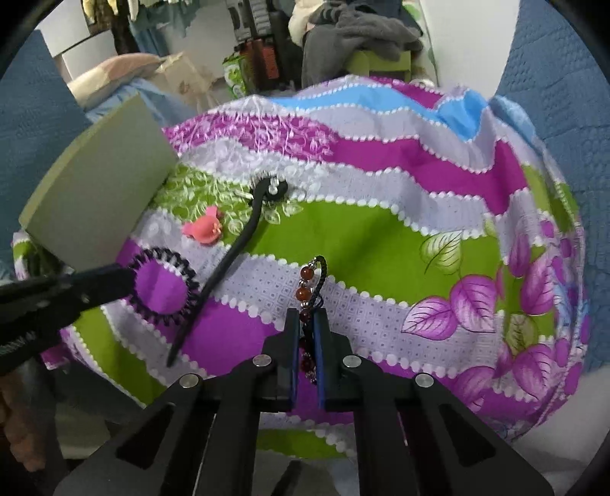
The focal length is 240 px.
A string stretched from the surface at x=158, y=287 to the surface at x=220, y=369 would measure 0.085 m.
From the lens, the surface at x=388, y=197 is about 0.168 m away.
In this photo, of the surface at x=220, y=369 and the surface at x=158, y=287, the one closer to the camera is the surface at x=220, y=369.
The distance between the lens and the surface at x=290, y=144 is 0.233 m.
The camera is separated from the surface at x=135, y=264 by 0.127 m.
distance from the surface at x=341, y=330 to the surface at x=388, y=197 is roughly 0.105 m
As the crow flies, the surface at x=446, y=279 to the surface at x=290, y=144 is 0.200 m.
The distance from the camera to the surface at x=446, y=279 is 0.139 m.
